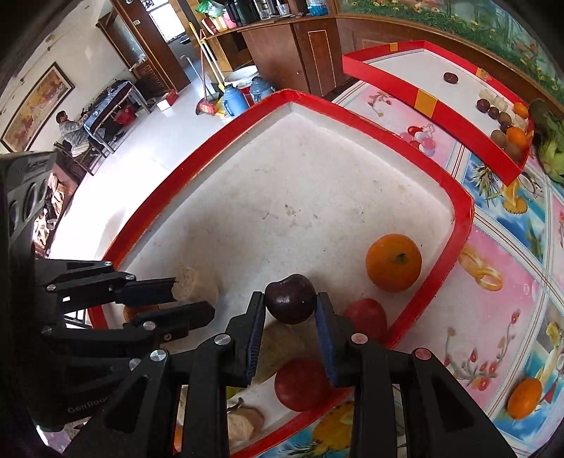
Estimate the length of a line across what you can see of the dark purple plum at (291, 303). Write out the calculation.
Physical size ≈ 2.6 cm
Edges: (283, 279), (299, 323)
Apparent size = sqrt((299 - 283)^2 + (323 - 279)^2) = 47 px
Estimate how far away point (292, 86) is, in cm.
117.0
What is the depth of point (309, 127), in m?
0.188
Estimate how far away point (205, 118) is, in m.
1.721
